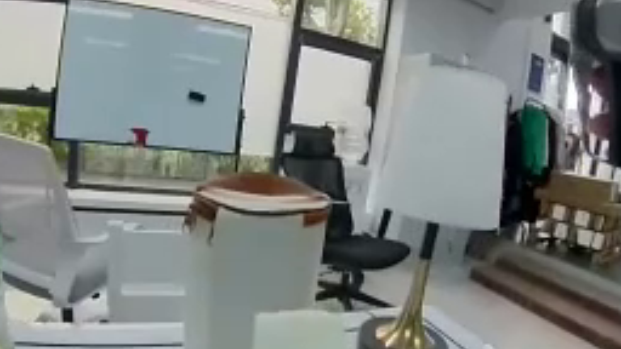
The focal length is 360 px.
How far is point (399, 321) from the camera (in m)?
0.467
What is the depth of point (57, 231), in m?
1.055
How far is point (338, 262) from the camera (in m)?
1.932
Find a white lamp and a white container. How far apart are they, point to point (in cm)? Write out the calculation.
White lamp: pixel (442, 170), depth ≈ 38.2 cm
White container: pixel (253, 226), depth ≈ 29.0 cm
Gap across the image ≈ 19.9 cm
Depth gap = 38.2 - 29.0 = 9.2 cm
Total distance = sqrt(gap across the image^2 + depth gap^2) = sqrt(19.9^2 + 9.2^2) = 21.9 cm
